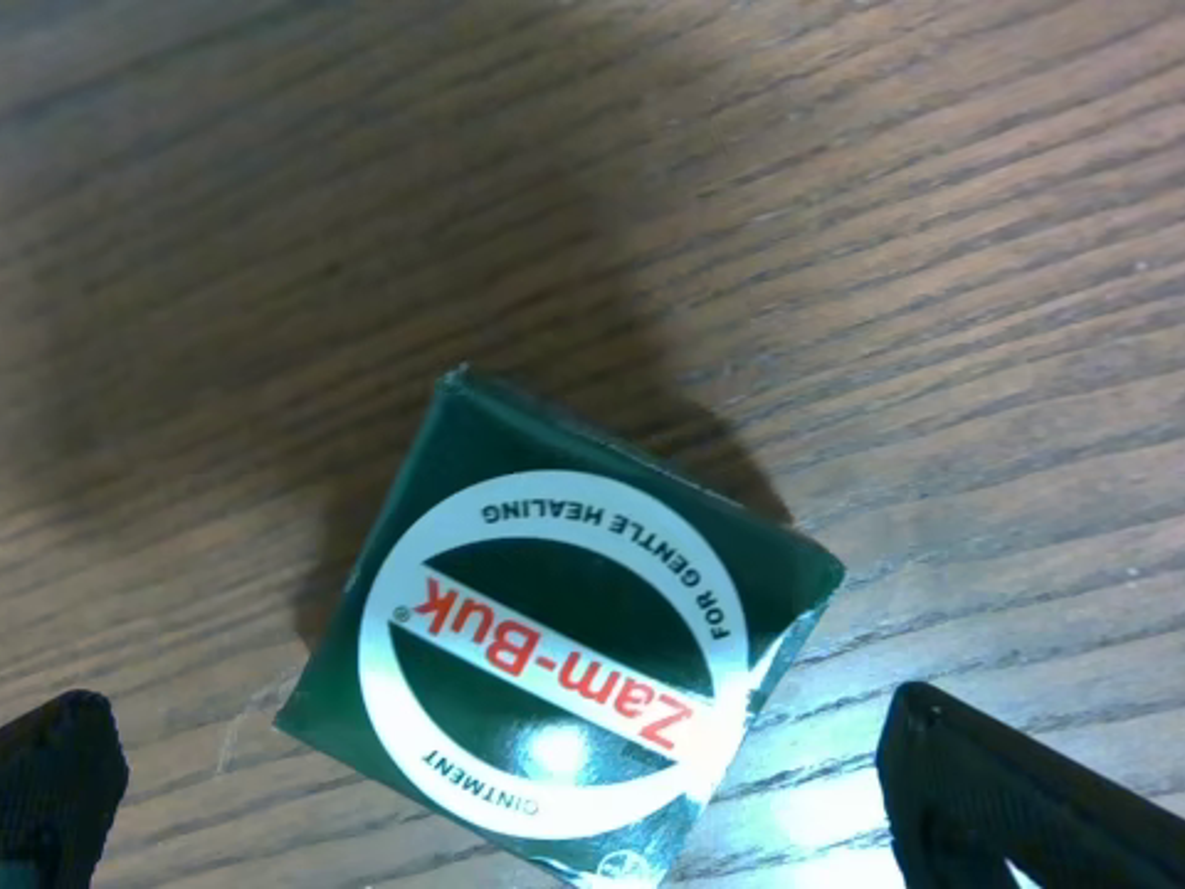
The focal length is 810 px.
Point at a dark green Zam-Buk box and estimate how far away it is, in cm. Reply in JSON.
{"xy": [581, 608], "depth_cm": 11.3}
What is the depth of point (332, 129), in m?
0.136
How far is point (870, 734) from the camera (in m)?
0.140
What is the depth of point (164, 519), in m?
0.146
